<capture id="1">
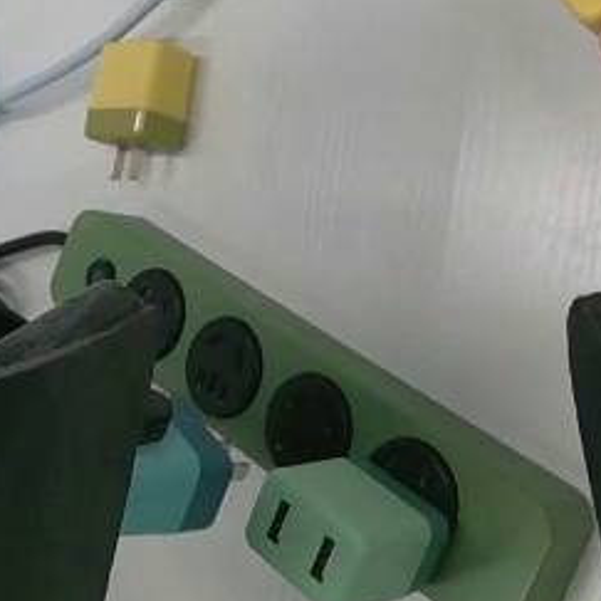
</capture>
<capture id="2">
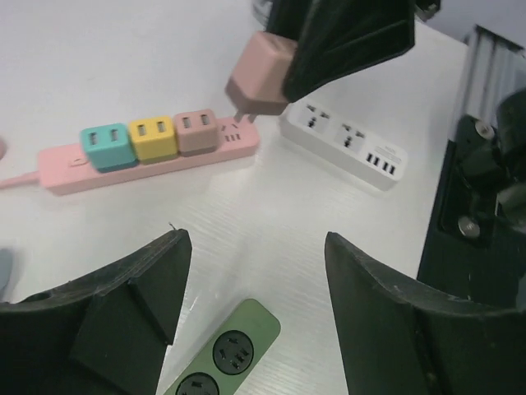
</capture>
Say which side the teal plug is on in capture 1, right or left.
left
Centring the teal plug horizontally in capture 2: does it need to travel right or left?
right
